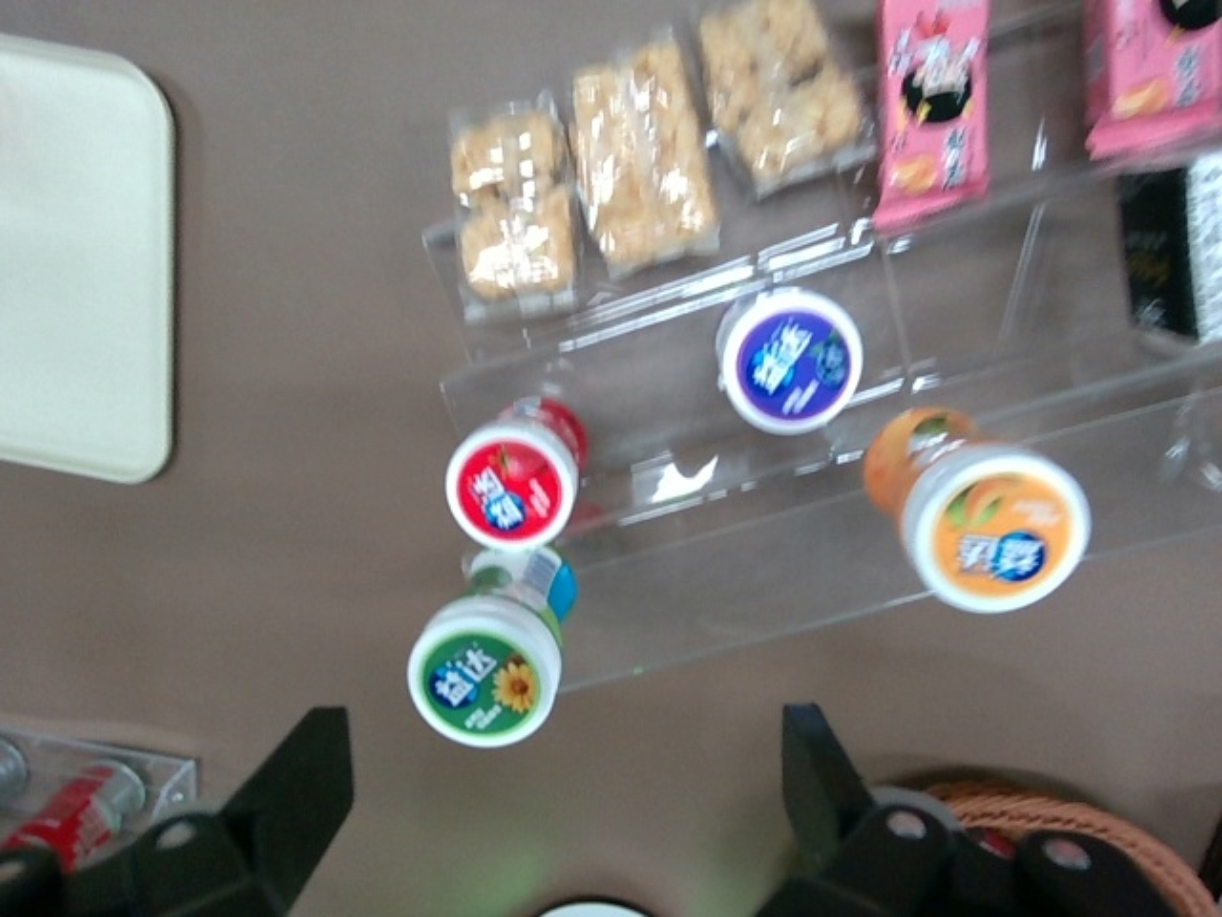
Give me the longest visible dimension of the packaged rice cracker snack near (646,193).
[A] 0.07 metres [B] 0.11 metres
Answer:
B
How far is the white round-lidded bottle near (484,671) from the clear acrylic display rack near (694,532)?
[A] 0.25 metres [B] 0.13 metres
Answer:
A
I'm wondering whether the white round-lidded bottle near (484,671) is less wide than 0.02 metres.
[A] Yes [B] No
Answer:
B
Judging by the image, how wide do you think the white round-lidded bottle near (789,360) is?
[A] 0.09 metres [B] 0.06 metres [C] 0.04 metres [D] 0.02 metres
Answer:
B
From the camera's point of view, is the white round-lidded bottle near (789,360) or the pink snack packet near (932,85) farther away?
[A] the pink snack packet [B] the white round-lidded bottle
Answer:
A
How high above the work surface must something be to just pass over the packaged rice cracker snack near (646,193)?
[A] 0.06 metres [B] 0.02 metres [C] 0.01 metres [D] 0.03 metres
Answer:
A
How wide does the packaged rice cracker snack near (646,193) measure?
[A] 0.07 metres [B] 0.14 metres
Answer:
A
